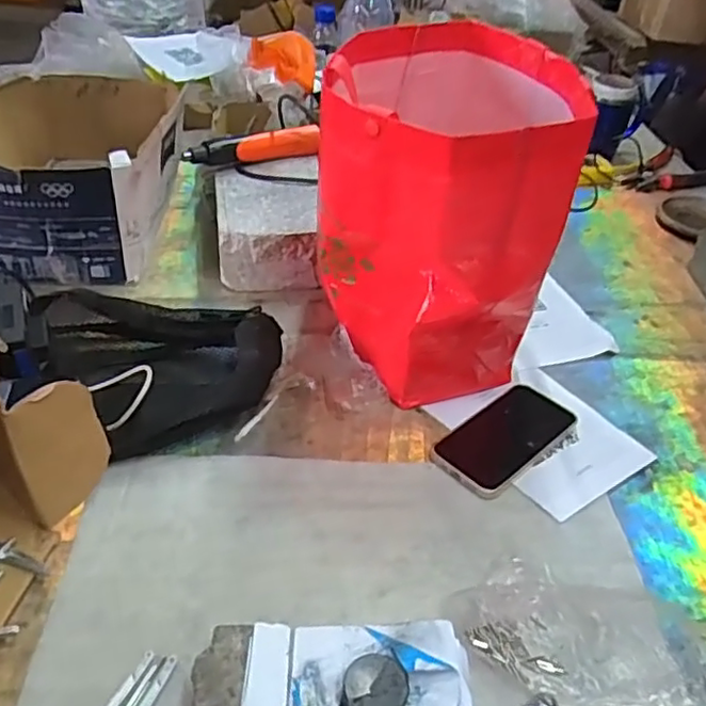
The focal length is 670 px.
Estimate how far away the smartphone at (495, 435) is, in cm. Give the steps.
Edge pixels: (453, 477), (556, 402)
Actual span across the view ~ 12.0 cm
Span in the image = sqrt((556 - 453)**2 + (477 - 402)**2) = 127 px
Depth = focal length * actual span / span in the image = 670 * 12.0 / 127 = 63.3 cm
